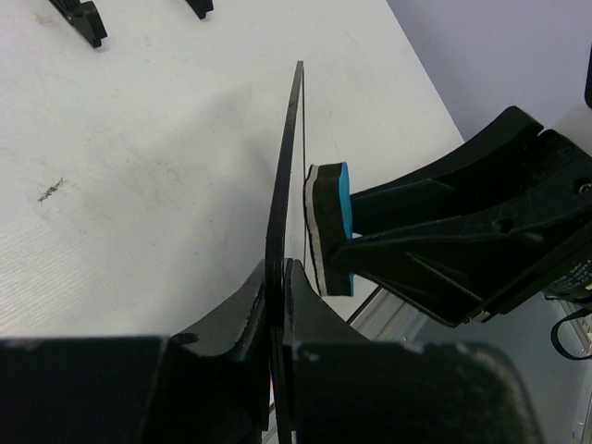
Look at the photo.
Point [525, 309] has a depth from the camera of twenty-nine inches.
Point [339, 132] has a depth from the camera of twenty-one inches.
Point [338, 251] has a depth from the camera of seven inches.
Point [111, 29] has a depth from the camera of fifteen inches.
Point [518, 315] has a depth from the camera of twenty-eight inches.
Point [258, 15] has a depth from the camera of twenty inches.
